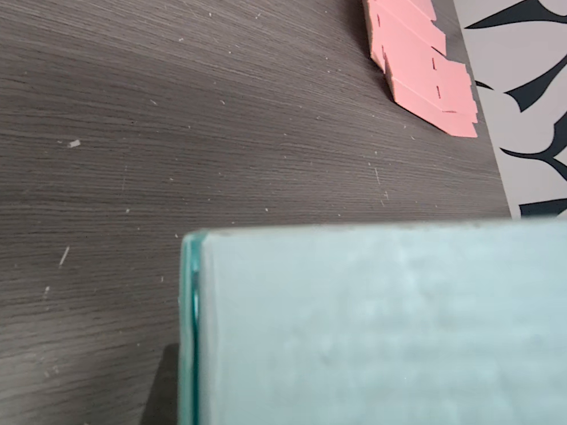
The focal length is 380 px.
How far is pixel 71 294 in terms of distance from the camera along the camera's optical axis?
0.185 meters

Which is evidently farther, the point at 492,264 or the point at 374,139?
the point at 374,139

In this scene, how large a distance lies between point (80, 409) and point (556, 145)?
78.0 cm

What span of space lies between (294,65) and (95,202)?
23.0cm

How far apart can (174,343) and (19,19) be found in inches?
7.64

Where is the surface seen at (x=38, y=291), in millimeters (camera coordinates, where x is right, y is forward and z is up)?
(-119, 173, -37)

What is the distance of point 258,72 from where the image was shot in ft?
1.038

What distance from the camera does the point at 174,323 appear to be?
0.229 meters

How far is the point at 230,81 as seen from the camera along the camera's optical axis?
0.953 ft

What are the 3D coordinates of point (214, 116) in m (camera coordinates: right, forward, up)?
(-0.051, 0.273, 0.066)

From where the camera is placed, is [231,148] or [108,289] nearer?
[108,289]

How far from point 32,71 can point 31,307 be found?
11.6 centimetres

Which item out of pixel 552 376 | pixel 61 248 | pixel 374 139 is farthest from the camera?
pixel 374 139

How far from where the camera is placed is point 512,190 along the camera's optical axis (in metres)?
0.765

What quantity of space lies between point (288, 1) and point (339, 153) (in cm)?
14.8

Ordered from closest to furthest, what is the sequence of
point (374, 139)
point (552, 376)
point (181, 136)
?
point (552, 376) < point (181, 136) < point (374, 139)

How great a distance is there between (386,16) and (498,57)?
1.167ft

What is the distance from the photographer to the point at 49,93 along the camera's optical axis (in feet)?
0.603

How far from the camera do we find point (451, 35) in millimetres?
696

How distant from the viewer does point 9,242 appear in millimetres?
165

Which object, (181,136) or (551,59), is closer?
(181,136)

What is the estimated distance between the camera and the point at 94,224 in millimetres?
197

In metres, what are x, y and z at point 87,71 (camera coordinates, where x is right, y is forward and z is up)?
(-0.116, 0.202, 0.078)
